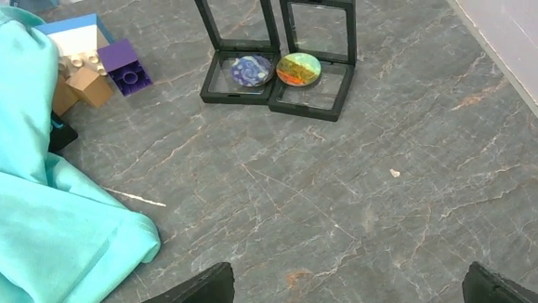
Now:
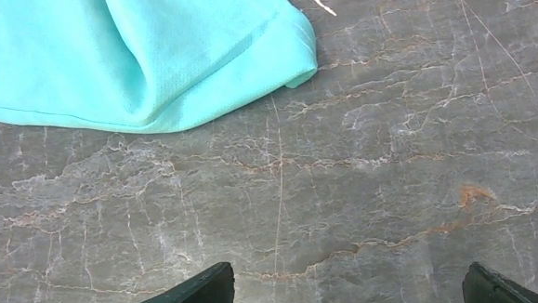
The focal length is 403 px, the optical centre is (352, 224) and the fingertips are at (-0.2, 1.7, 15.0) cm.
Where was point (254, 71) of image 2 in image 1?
[116, 261]
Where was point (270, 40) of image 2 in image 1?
[122, 238]
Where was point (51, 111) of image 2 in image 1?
out of view
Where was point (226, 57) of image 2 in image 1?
[92, 260]
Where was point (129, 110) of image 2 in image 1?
out of view
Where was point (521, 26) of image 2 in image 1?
[286, 166]
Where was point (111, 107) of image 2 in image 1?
out of view
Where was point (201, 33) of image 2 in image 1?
[69, 253]
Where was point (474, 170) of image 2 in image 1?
[289, 261]
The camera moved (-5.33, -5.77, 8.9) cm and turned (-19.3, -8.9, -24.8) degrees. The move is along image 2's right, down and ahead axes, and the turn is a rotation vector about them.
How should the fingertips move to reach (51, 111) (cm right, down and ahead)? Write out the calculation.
Same point in image 1: out of view, so can't triangulate
Estimated depth ≈ 22.5 cm
Right of the camera ≈ -17.0 cm
Down from the camera ≈ -6.4 cm
Offset = (right, down, depth) - fingertips = (-17.0, -6.4, 22.5) - (-0.2, 1.7, 15.0) = (-16.8, -8.1, 7.5) cm
Would closing now pinch that exact spot? no
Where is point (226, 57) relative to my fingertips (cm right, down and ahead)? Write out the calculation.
Same point in image 1: (92, 260)
Lens distortion: small, but the parallax is too slight for a reliable depth
Estimated depth ≈ 21.9 cm
Right of the camera = (x - centre x) · depth / focal length = (226 - 352) · 21.9 / 403 = -6.8 cm
Down from the camera = (y - centre y) · depth / focal length = (57 - 224) · 21.9 / 403 = -9.1 cm
Offset = (right, down, depth) - fingertips = (-6.8, -9.1, 21.9) - (-0.2, 1.7, 15.0) = (-6.6, -10.8, 6.9) cm
Would closing now pinch that exact spot? no
